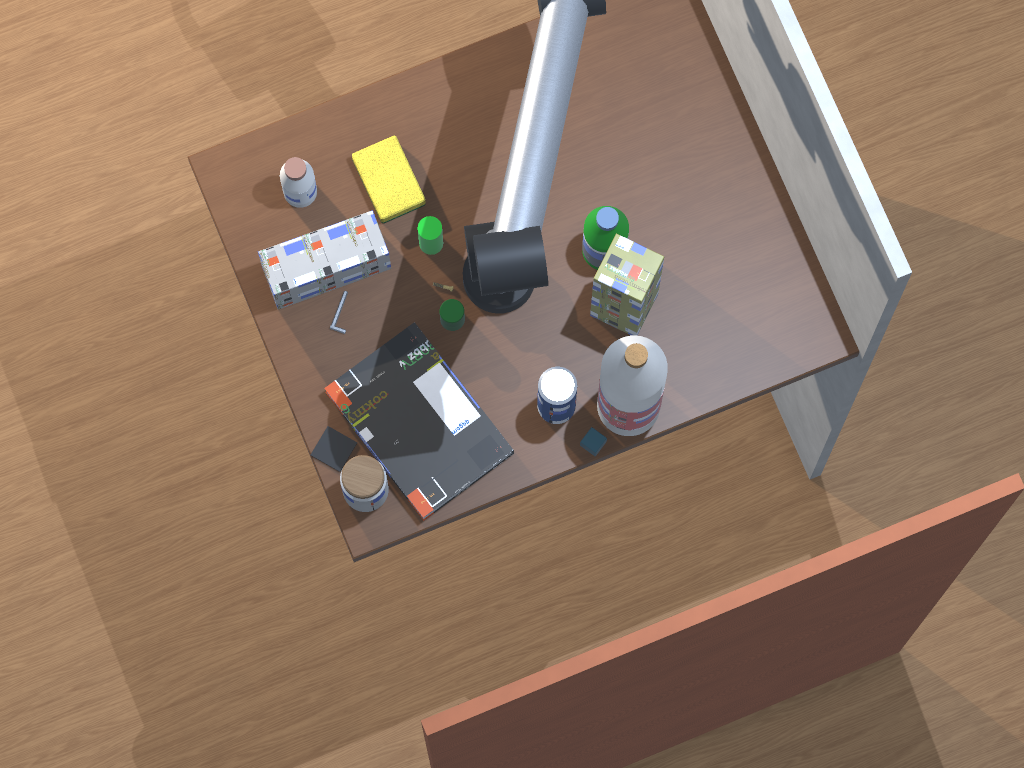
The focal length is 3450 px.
Input: What depth would a depth sensor at the camera report for the cylinder at <452, 314>, in m?
Output: around 4.77 meters
Input: What depth would a depth sensor at the camera report for the bottle at <298, 182>, in m?
Output: around 4.76 meters
Input: What depth would a depth sensor at the camera report for the sponge at <388, 179>, in m?
Output: around 4.83 meters
Input: What depth would a depth sensor at the camera report for point <619, 283>, in m?
Output: around 4.61 meters
Input: What depth would a depth sensor at the camera report for point <232, 288>, in m?
Output: around 5.74 meters
